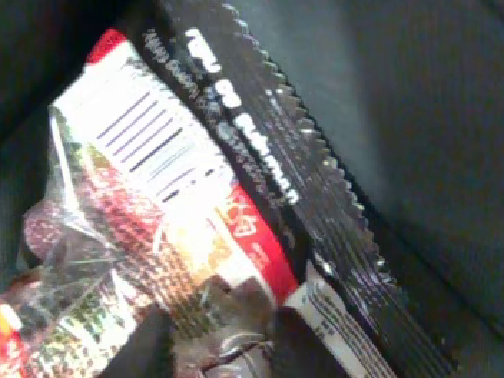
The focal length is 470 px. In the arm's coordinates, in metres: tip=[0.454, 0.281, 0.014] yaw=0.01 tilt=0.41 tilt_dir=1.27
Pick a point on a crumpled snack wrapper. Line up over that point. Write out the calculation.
Crumpled snack wrapper: pixel (189, 294)
Where the gripper would land: (213, 346)
Error right in the picture ≈ -0.005 m
Error up in the picture ≈ 0.011 m
Picture right, in the arm's axes = (cos(yaw), sin(yaw)) = (cos(0.01), sin(0.01)) = (1.000, 0.010)
Picture up, in the arm's axes = (-sin(yaw), cos(yaw)) = (-0.010, 1.000)
Move = error right · picture right + error up · picture up = -0.005 · (1.000, 0.010) + 0.011 · (-0.010, 1.000) = (-0.005, 0.011) m
New position = tip + move = (0.454, 0.281) + (-0.005, 0.011) = (0.449, 0.292) m
Length of the move = √((-0.005)² + 0.011²) = 0.012 m
Lined up before moving (within 0.02 m)? 0.012 < 0.02, so yes
